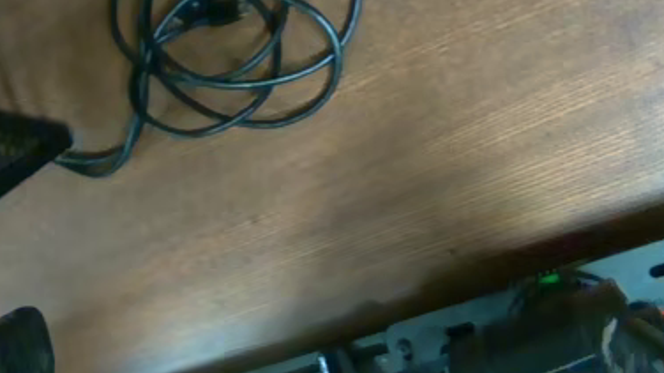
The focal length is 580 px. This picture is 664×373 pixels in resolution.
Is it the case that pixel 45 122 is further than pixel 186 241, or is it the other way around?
pixel 186 241

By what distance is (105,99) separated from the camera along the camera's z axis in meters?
0.42

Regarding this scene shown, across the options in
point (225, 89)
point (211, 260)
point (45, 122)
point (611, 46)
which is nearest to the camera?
point (611, 46)

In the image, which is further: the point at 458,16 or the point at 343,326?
the point at 343,326

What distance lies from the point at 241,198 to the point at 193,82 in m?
0.09

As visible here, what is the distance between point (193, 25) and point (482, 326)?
0.27m

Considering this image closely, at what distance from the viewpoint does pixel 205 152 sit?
1.311ft

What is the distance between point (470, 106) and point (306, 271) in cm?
15.1

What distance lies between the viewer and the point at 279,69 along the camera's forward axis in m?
0.37

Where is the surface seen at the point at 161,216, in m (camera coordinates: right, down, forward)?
(-0.123, 0.021, 0.418)

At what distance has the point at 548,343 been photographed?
200mm

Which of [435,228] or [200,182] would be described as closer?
[435,228]

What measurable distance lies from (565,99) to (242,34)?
208 millimetres

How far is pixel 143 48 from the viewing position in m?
0.40

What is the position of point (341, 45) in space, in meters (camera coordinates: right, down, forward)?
(0.006, -0.090, 0.357)

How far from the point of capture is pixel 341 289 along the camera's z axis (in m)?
0.38

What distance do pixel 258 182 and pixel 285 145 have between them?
0.03 meters

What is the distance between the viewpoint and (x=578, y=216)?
1.081 ft

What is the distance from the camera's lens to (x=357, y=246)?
0.37 meters

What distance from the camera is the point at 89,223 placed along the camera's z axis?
439mm

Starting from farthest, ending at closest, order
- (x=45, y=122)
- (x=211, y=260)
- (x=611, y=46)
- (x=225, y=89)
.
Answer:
(x=211, y=260)
(x=225, y=89)
(x=45, y=122)
(x=611, y=46)

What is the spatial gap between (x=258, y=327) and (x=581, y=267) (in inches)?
8.43

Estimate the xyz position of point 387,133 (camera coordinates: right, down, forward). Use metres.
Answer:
(0.035, -0.033, 0.357)
